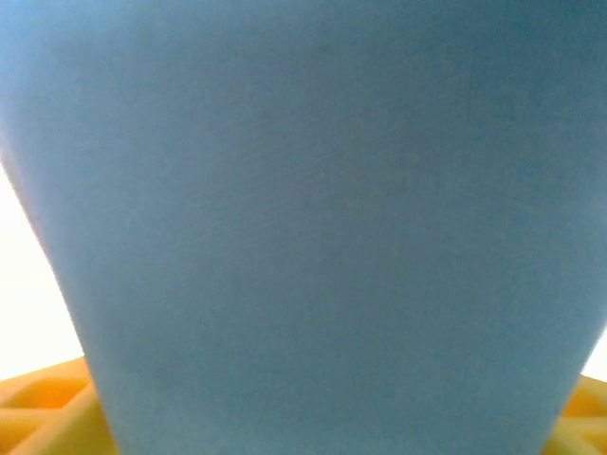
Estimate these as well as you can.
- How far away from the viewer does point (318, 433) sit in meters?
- 0.058m
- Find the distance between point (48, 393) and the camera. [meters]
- 0.069m
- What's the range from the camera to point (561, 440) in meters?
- 0.053m
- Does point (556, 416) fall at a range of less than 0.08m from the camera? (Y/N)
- Y
